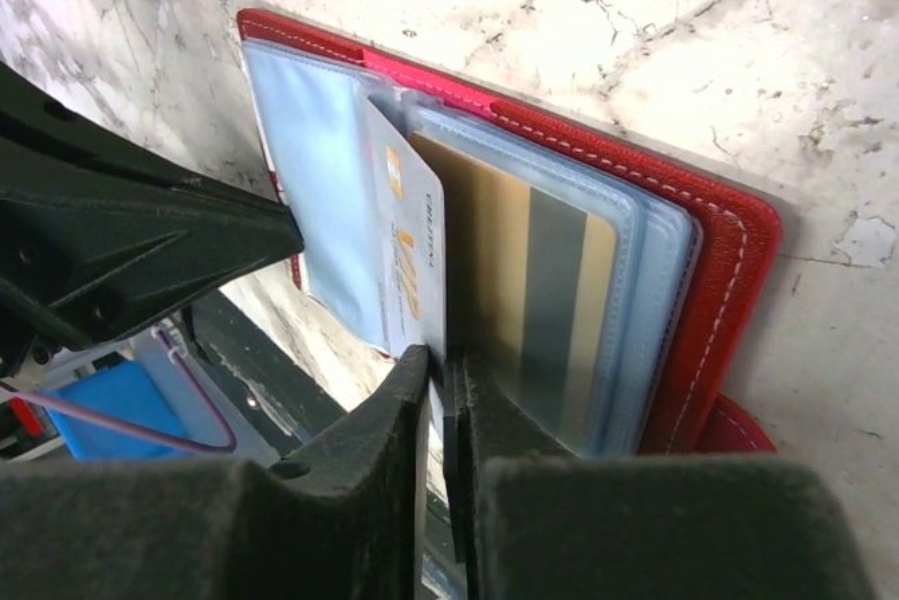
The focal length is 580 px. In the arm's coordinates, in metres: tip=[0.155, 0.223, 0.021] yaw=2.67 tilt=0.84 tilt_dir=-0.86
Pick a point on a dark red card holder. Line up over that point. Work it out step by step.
Dark red card holder: pixel (697, 422)
Spot straight below the gripper: (480, 330)
Error right in the image ~ 0.062 m
Error up in the image ~ 0.016 m (as if seen from straight overhead; perspective puts the point's pixel below the landing spot)
Image right, in the arm's axes = (cos(yaw), sin(yaw)) = (cos(2.67), sin(2.67)) = (-0.891, 0.454)
Image up, in the arm's axes = (-sin(yaw), cos(yaw)) = (-0.454, -0.891)
Move = error right * image right + error up * image up = 0.062 * (-0.891, 0.454) + 0.016 * (-0.454, -0.891) = (-0.063, 0.014) m
Target = tip + move = (0.155, 0.223) + (-0.063, 0.014) = (0.092, 0.237) m
Distance to move = sqrt((-0.063)**2 + 0.014**2) = 0.065 m
Lined up before the move (within 0.02 m)? 0.065 >= 0.02, so no
